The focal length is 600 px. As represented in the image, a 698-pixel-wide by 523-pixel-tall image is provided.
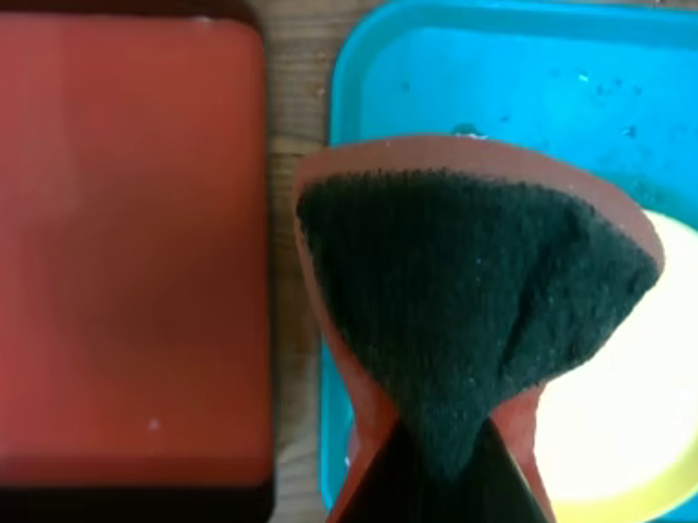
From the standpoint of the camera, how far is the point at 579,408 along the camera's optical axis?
1.065ft

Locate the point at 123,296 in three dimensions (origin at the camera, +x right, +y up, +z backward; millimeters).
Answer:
(-118, -18, -340)

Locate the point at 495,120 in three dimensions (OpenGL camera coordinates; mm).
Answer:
(76, 74, -301)

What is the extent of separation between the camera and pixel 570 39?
0.29 metres

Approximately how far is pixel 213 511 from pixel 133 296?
127mm

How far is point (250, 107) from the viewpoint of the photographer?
0.31 meters

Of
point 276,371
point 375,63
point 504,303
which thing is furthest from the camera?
point 276,371

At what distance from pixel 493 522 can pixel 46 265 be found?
32.8 cm

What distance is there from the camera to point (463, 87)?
30.0cm

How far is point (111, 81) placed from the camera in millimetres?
316

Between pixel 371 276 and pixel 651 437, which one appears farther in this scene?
pixel 651 437

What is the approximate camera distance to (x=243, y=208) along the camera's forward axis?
12.74 inches

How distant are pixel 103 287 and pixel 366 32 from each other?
19.3 centimetres

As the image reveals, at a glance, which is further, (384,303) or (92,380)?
(92,380)

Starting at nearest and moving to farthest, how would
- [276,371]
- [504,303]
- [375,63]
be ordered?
[504,303], [375,63], [276,371]

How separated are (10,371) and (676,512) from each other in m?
0.39

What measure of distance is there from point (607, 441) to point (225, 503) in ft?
0.72

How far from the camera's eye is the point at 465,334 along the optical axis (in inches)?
3.17

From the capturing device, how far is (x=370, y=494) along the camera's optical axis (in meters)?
0.07

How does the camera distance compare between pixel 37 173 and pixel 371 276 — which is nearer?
pixel 371 276

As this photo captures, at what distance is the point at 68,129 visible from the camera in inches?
12.73

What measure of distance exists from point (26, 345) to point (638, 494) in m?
0.35

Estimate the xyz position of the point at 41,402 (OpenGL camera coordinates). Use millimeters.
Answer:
(-166, -77, -358)
